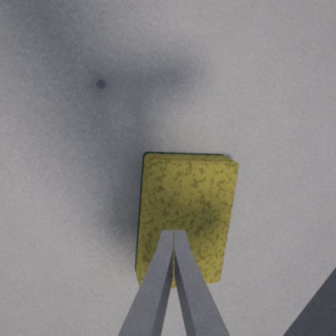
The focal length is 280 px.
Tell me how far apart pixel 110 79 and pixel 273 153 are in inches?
6.43

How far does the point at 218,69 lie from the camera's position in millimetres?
229

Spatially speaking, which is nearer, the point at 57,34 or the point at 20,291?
the point at 57,34

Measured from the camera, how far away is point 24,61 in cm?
19.1

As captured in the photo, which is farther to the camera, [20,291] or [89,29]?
[20,291]

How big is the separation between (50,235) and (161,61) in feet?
0.54

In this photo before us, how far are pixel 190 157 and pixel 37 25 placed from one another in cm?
13.9

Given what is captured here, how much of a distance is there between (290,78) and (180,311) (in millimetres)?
252

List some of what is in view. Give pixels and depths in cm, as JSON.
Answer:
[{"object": "sponge", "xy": [186, 206], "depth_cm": 22.2}]

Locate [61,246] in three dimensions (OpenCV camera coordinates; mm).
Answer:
(-88, 64, 235)

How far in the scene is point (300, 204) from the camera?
0.967 ft

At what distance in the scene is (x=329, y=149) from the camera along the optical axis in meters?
0.28

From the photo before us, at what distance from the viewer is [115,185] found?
0.23 m

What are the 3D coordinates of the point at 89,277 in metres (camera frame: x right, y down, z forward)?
(-0.069, 0.097, 0.250)

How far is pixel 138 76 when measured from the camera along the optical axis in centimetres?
21.3

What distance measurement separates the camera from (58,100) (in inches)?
8.00

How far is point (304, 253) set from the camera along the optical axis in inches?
12.50
